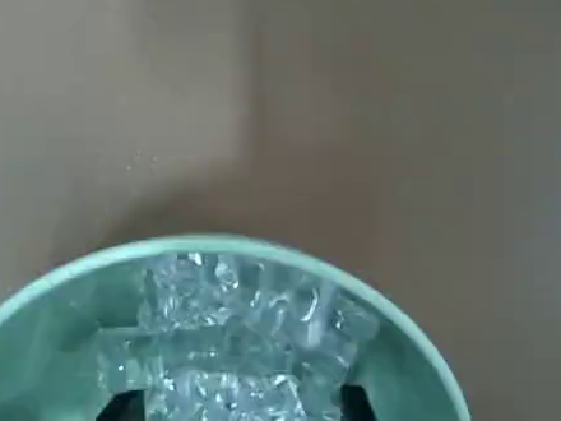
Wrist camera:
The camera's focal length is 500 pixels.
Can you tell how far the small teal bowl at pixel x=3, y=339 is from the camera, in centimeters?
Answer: 11.5 cm
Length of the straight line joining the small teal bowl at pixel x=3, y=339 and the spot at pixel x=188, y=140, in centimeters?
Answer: 7.4 cm
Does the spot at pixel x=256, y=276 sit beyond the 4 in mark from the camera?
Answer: yes
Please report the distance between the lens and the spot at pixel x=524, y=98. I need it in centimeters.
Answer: 15.5 cm
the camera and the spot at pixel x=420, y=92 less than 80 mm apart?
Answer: no
